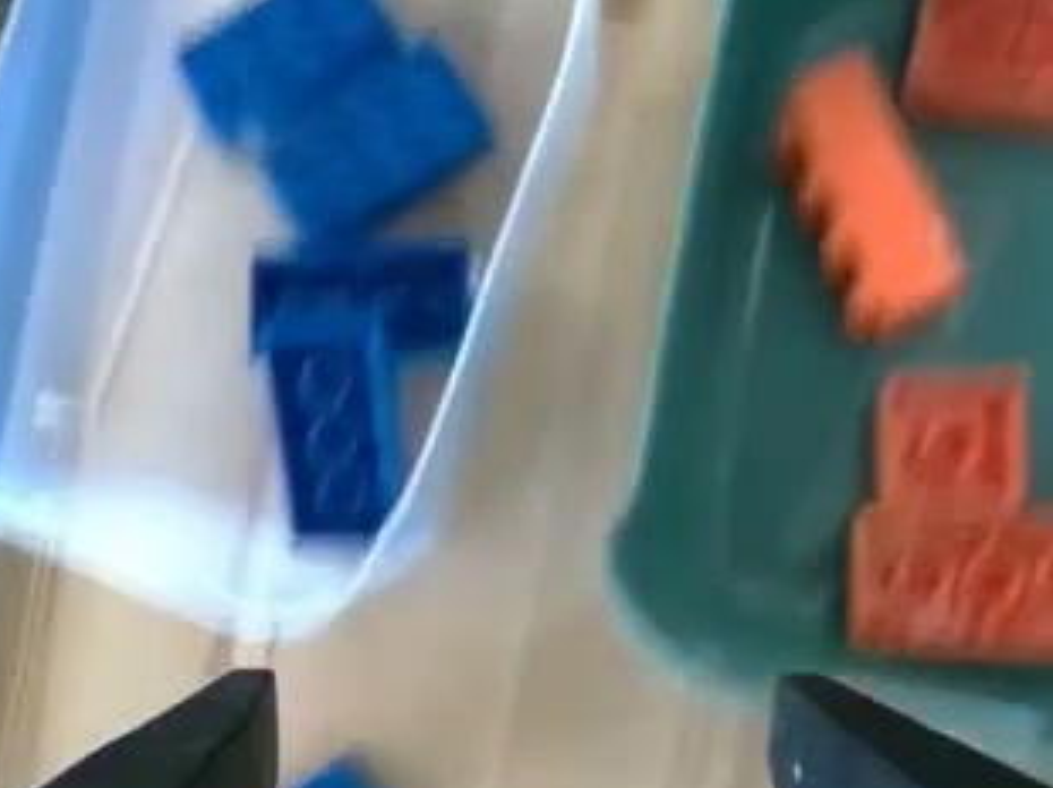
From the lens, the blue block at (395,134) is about 30.3 cm away.
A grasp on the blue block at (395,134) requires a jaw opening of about 3.8 cm.
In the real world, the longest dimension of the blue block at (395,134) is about 6.0 cm.
